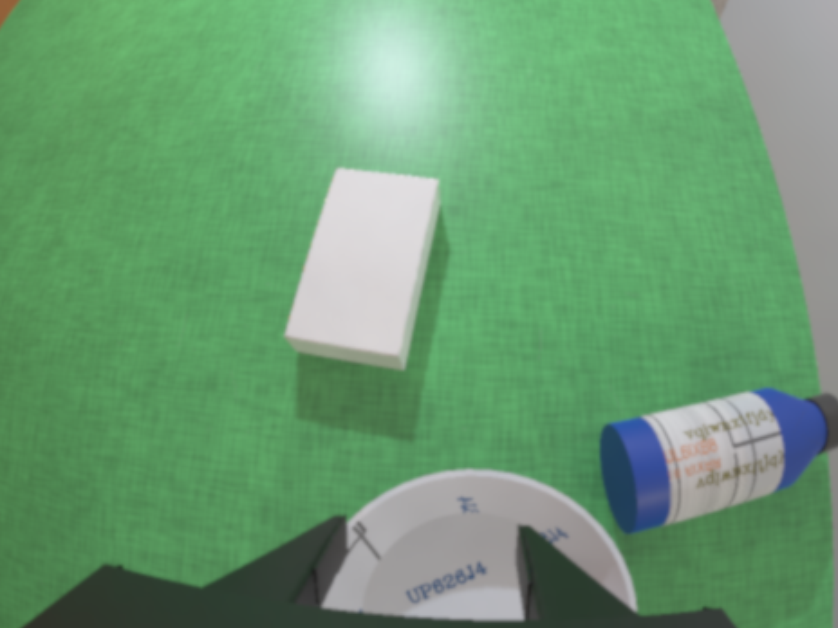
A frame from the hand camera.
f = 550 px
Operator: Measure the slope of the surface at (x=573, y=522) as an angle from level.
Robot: 64 degrees
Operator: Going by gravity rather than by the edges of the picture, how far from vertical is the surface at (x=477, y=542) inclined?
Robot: 90 degrees
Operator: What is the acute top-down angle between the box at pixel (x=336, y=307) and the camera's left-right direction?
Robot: 79 degrees
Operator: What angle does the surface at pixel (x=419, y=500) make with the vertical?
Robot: 27 degrees
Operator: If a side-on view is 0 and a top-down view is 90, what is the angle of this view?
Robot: 68 degrees
